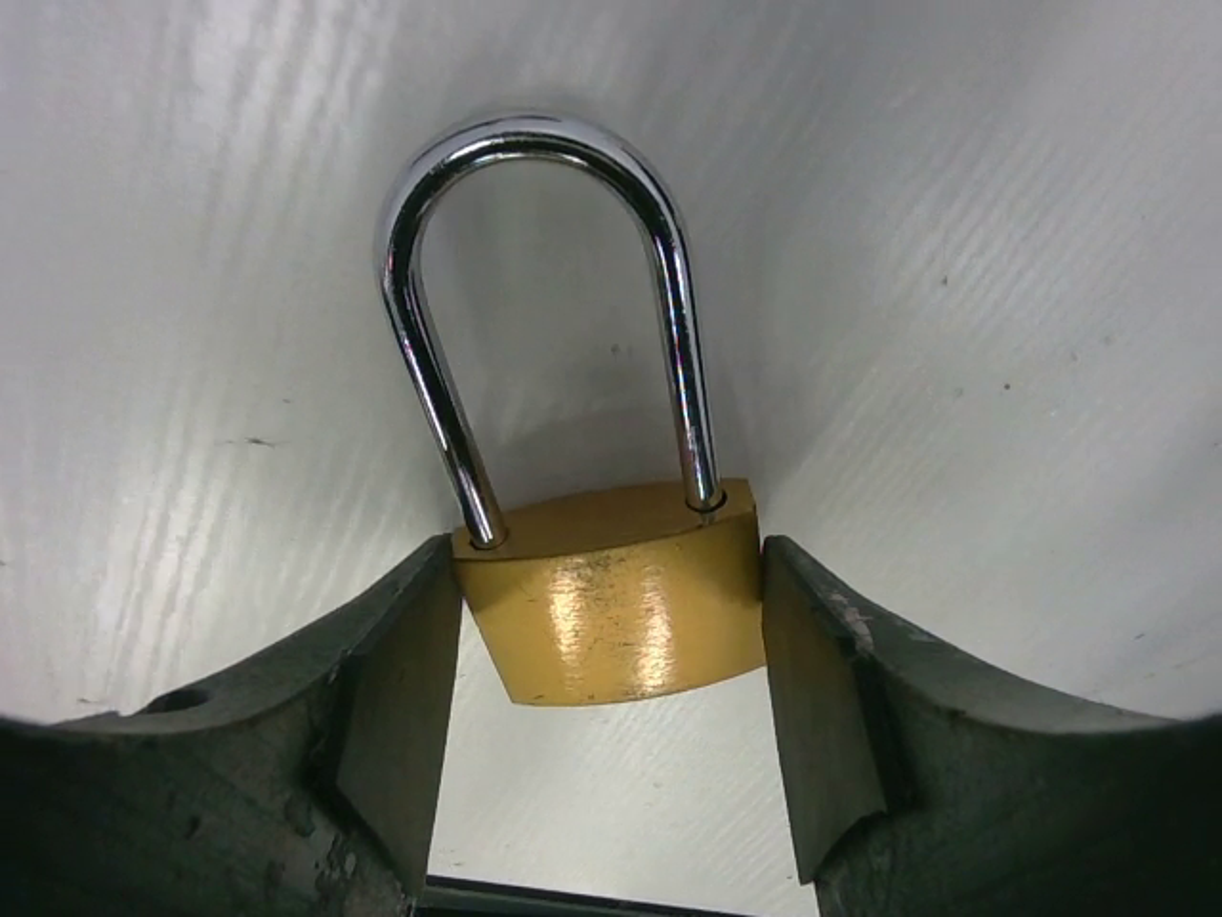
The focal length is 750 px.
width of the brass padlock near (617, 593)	5 cm
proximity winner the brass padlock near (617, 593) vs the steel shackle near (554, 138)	the steel shackle
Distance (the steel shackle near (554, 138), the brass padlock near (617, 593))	8 cm
